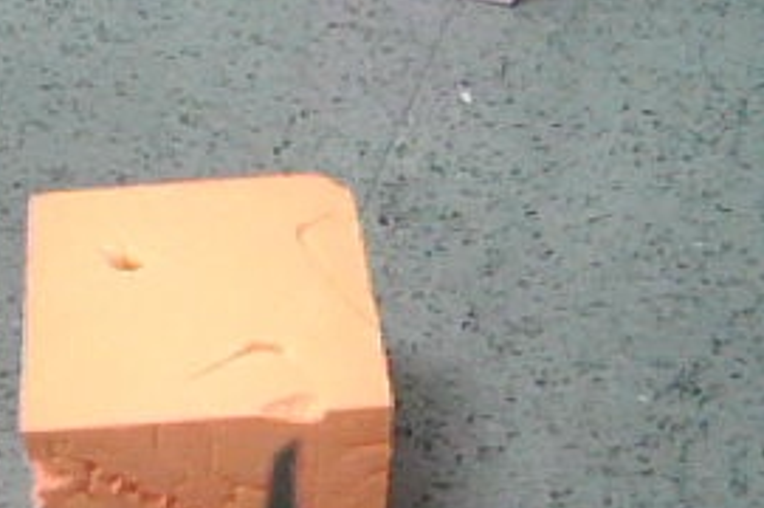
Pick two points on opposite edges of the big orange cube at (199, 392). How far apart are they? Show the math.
Actual size: about 6.2 cm
Opposite edges: (22, 408), (387, 376)
Size in the image = sqrt((387 - 22)^2 + (408 - 376)^2) = 366 px
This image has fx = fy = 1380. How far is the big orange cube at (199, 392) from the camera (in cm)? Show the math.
Distance = focal length * actual size / size in the image = 1380 * 6.2 / 366 = 23.4 cm
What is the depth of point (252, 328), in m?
0.244
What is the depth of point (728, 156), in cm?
35.9
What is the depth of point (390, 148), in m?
0.366
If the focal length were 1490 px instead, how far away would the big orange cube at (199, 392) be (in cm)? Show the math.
Distance = focal length * actual size / size in the image = 1490 * 6.2 / 366 = 25.2 cm
